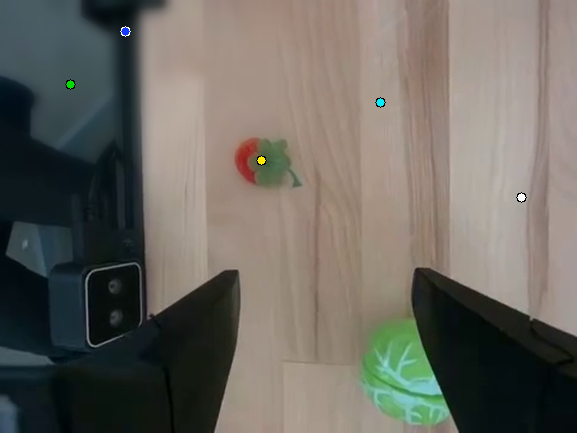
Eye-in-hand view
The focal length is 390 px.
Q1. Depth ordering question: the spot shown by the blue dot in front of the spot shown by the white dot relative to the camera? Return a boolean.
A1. false

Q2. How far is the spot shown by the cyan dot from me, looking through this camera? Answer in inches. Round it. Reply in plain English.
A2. Around 8 inches.

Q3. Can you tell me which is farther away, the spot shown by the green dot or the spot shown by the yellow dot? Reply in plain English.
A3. The spot shown by the green dot is the more distant one.

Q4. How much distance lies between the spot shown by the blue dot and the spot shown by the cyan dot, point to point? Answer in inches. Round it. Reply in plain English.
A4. About 7 inches, straight-line.

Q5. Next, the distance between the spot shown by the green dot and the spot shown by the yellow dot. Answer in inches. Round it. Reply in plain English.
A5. That's roughly 39 inches.

